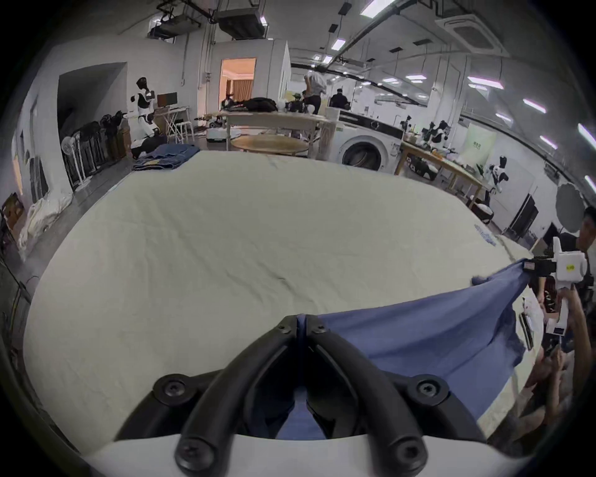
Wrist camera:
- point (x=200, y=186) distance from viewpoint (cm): 46.3
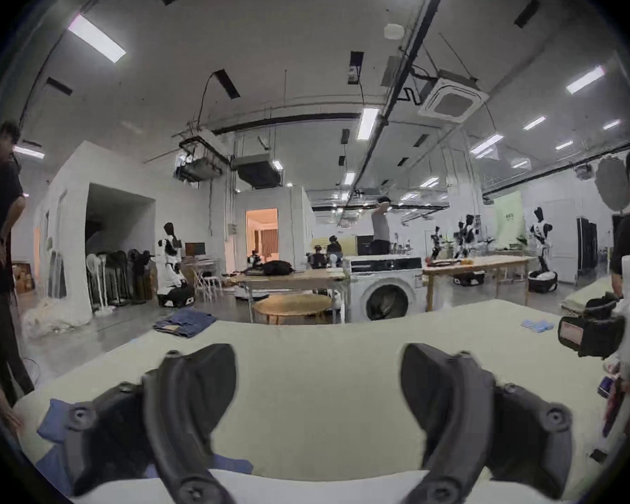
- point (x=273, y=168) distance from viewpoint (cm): 538.6
